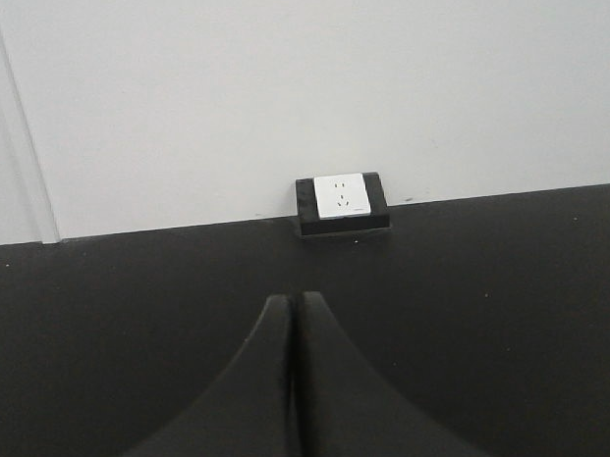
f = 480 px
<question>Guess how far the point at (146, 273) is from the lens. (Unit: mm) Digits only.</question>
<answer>712</answer>
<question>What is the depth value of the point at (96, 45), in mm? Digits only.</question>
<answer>724</answer>
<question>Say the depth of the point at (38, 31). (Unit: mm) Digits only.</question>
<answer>708</answer>
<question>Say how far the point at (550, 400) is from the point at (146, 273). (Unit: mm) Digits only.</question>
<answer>530</answer>
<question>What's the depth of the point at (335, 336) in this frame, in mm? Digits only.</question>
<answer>95</answer>
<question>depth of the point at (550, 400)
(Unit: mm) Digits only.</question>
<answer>442</answer>
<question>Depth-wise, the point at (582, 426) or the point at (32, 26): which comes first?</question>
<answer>point at (582, 426)</answer>
